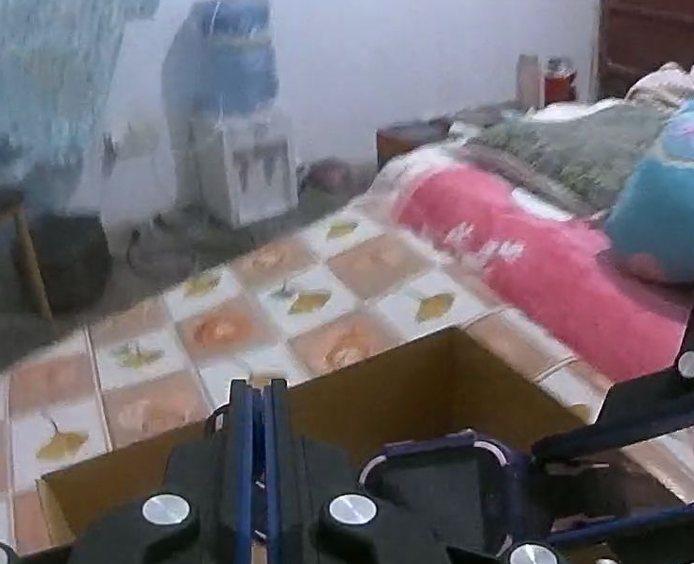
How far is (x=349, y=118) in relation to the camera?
220.5 cm

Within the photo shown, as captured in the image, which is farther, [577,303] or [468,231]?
[468,231]

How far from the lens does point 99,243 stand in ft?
4.94

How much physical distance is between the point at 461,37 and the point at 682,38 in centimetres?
124.1

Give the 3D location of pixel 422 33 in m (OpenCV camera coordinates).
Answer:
(0.335, -1.010, 2.224)

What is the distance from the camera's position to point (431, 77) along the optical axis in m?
2.33

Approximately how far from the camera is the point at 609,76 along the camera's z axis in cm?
287.7

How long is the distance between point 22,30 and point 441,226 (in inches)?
57.84

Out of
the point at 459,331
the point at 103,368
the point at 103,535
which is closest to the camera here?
the point at 103,535

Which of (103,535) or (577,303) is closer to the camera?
(103,535)

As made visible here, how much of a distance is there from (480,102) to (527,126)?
5.959 ft

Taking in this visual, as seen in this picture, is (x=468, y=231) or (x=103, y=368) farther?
(x=468, y=231)

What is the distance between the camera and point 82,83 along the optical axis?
162.7cm

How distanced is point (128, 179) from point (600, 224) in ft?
5.25

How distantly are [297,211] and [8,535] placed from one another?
1723 millimetres

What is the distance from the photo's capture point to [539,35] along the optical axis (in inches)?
101.95

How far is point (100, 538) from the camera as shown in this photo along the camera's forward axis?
2.46 inches

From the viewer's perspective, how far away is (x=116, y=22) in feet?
5.25

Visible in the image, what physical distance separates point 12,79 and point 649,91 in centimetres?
176.5

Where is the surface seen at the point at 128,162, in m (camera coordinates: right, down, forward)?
(-0.730, -0.403, 1.831)

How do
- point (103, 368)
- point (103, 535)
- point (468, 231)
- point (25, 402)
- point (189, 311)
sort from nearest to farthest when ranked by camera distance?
point (103, 535), point (25, 402), point (103, 368), point (189, 311), point (468, 231)

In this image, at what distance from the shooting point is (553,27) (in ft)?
8.62

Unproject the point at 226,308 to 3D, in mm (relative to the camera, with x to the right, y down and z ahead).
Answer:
(-134, 30, 638)
